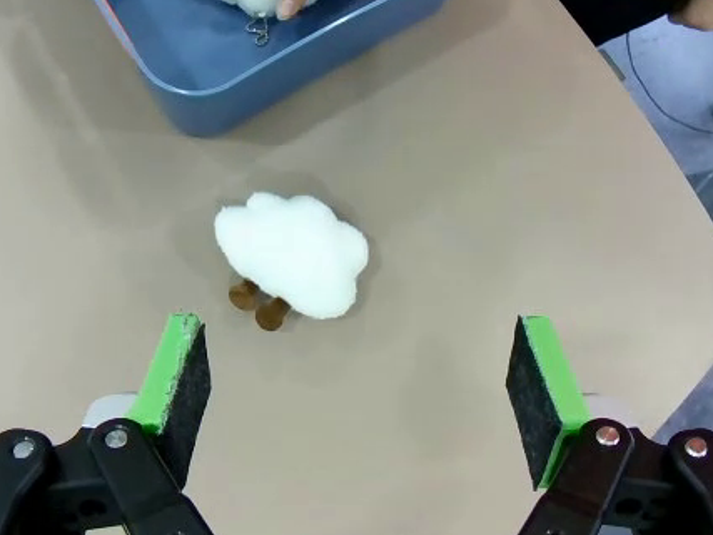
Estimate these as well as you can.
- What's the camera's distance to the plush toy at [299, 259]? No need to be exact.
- approx. 15 in
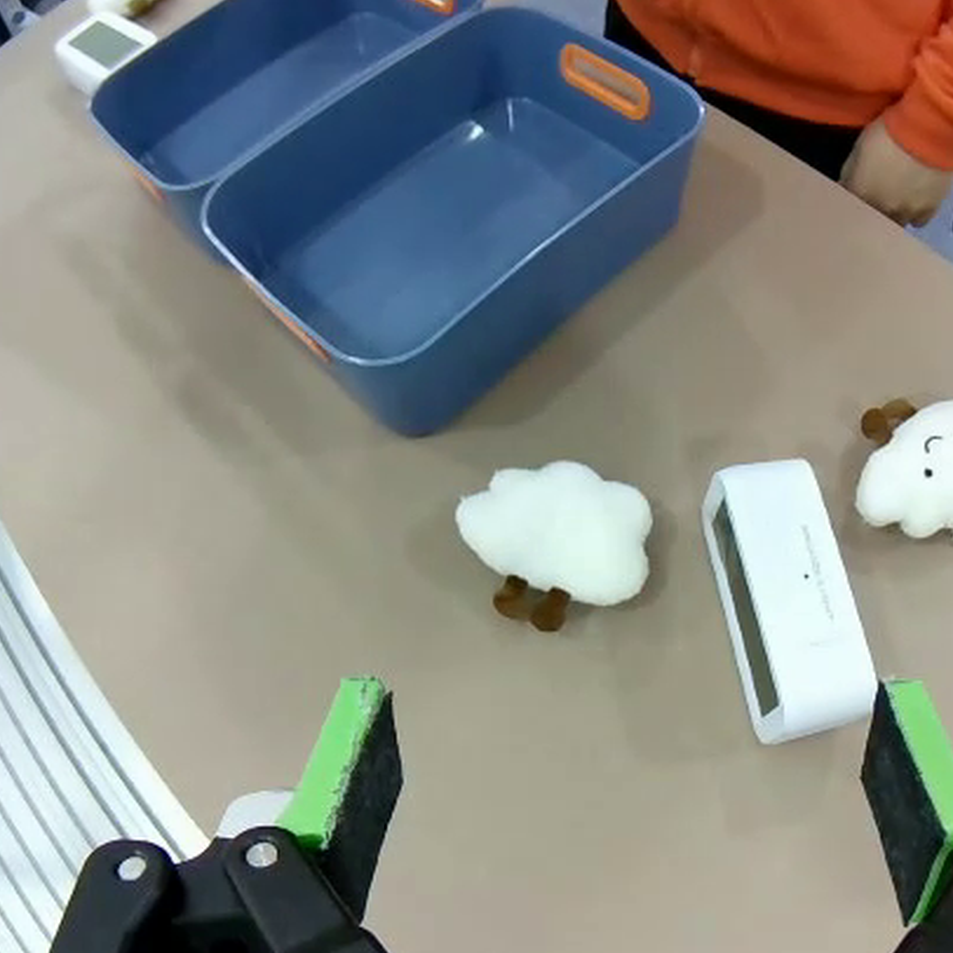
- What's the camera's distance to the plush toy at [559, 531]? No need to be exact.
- approx. 17 in
